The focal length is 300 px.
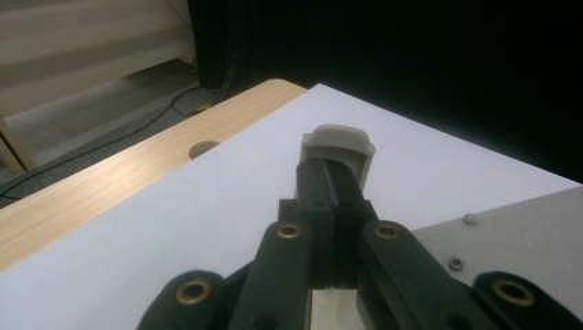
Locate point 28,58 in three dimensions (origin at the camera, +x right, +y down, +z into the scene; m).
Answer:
(-0.973, -0.394, 1.098)

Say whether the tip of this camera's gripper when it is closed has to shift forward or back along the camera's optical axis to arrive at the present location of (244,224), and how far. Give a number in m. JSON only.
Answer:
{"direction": "forward", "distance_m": 0.185}

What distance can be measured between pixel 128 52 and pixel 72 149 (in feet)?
1.704

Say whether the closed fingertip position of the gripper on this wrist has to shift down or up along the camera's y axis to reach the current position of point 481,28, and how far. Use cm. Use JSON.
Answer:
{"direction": "up", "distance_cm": 25.4}

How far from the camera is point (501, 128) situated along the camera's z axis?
0.585 m

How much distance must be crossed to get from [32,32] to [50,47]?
0.072 m

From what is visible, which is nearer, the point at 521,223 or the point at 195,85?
the point at 521,223

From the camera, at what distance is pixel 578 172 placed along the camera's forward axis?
0.534 meters

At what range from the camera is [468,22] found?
1.788ft

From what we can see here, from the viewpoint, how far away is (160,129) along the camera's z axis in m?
1.522

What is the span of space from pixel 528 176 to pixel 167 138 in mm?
493

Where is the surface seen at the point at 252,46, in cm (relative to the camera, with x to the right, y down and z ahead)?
(-15.1, -47.3, 118.6)

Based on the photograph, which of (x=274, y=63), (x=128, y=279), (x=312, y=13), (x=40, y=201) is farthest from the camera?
(x=274, y=63)

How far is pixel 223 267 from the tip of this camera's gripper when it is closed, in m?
0.184

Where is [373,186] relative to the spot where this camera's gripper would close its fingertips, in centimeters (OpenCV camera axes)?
(8.7, 1.9, 23.9)

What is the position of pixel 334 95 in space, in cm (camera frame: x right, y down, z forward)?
(7.7, -11.9, 51.4)

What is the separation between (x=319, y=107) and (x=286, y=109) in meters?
0.054

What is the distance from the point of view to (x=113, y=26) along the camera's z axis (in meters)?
1.296

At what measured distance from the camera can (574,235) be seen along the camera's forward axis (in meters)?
0.097

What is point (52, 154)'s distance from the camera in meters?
1.323

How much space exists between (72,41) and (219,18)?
0.598 meters

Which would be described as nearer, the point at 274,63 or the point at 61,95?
the point at 274,63

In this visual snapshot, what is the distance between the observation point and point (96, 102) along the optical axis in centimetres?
165.4

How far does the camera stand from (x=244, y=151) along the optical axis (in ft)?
1.254

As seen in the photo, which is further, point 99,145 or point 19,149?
point 99,145

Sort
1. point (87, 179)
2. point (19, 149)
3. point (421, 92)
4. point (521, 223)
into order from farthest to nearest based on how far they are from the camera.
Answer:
1. point (19, 149)
2. point (421, 92)
3. point (87, 179)
4. point (521, 223)
